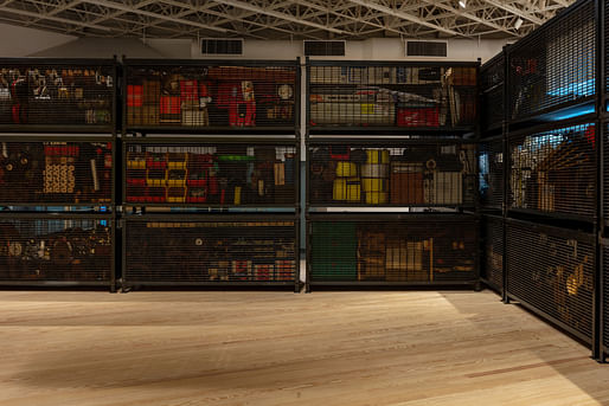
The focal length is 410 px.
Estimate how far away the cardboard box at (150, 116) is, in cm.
471.9
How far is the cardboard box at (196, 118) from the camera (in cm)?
474.6
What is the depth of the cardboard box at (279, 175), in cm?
477.0
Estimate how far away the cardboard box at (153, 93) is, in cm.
470.7
